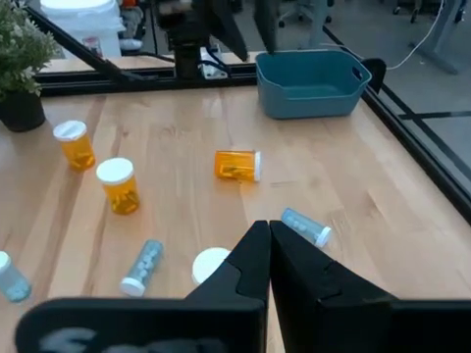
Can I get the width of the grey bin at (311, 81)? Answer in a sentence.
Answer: For the grey bin at (311, 81), the width is 20.9 cm.
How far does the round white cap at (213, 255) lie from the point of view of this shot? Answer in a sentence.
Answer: The distance between the lens and the round white cap at (213, 255) is 31.1 cm.
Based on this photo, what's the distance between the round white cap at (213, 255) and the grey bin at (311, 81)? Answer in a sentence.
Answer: The 3D distance between the round white cap at (213, 255) and the grey bin at (311, 81) comes to 50.4 cm.
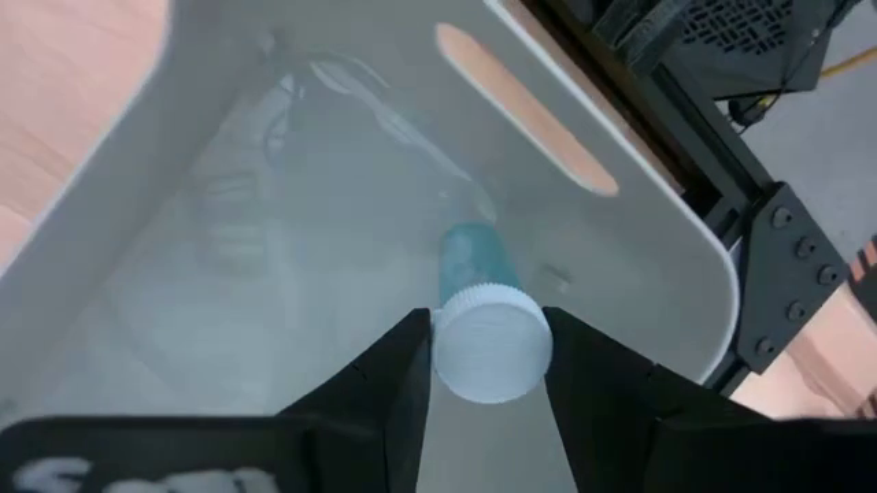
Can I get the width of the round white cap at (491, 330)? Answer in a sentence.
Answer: For the round white cap at (491, 330), the width is 2.4 cm.
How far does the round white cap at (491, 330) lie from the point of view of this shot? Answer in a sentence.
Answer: The distance between the lens and the round white cap at (491, 330) is 9.1 cm.
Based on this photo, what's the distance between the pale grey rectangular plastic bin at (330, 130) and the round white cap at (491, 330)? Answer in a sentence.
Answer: The 3D distance between the pale grey rectangular plastic bin at (330, 130) and the round white cap at (491, 330) comes to 9.3 cm.
